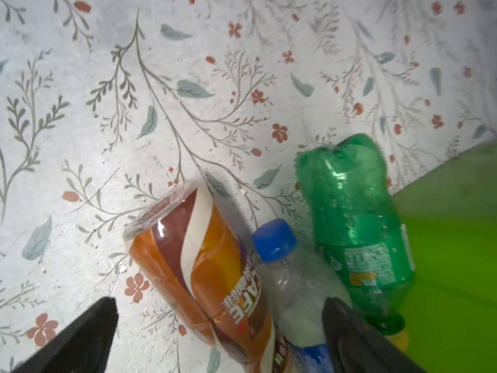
Assume the gripper stays where it is. Does the bin at <473, 249> need to move right to align with it? Answer: Nope.
gripper right or left of the green bottle at <357, 225>? Answer: left
Which is it in the photo: is the green bottle at <357, 225> to the left or to the right of the brown bottle at <201, 266>? Answer: right
